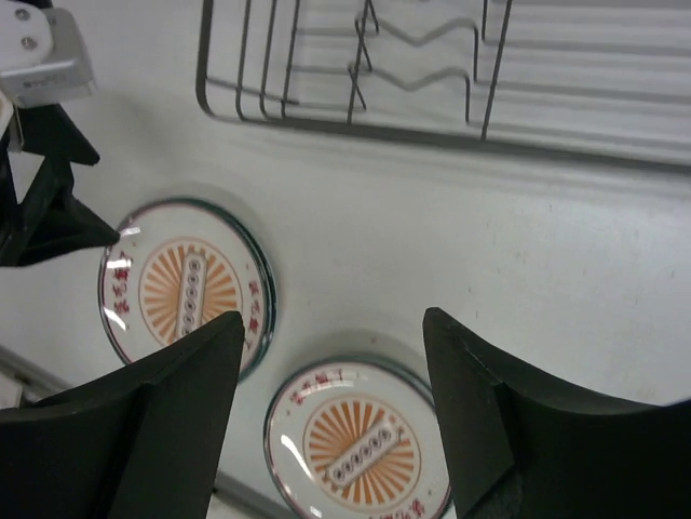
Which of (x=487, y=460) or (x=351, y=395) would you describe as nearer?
(x=487, y=460)

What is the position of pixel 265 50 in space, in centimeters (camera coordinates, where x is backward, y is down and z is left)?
(-39.1, -19.6, 7.6)

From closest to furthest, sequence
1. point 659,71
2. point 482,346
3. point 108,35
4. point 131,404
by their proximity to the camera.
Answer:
point 131,404 → point 482,346 → point 659,71 → point 108,35

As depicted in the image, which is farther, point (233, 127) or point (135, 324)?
point (135, 324)

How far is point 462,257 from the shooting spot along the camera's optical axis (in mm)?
358

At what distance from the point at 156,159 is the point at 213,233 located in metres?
0.10

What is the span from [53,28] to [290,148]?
206mm

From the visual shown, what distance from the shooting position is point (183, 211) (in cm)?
42.7

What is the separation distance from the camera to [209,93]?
1.353 ft

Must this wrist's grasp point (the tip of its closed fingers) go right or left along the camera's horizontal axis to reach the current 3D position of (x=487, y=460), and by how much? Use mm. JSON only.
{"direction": "right", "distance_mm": 33}

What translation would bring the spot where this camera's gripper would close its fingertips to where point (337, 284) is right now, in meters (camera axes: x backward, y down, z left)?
(-0.244, 0.001, 0.004)

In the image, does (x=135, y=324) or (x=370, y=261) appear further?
(x=135, y=324)

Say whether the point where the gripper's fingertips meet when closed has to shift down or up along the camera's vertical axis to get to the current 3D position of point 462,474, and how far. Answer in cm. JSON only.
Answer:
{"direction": "down", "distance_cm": 3.1}

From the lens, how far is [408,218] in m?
0.37

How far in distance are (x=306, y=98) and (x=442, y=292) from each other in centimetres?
21.1

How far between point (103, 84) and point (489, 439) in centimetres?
51.7

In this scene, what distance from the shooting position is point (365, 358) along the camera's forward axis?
0.39 meters

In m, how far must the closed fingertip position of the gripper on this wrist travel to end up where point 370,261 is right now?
0.23

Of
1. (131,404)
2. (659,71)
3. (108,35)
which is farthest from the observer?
(108,35)

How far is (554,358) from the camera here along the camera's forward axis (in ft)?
1.13

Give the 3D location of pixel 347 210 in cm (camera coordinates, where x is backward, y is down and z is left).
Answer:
(-38.4, -4.7, 0.0)

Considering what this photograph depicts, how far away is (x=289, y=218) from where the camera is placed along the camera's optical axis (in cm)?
40.1

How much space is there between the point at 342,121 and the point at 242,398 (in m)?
0.29

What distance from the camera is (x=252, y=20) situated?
1.285 ft

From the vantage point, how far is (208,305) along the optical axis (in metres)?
0.43

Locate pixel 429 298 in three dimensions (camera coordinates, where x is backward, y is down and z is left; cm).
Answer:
(-37.0, 3.1, -7.1)

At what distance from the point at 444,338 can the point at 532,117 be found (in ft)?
0.91
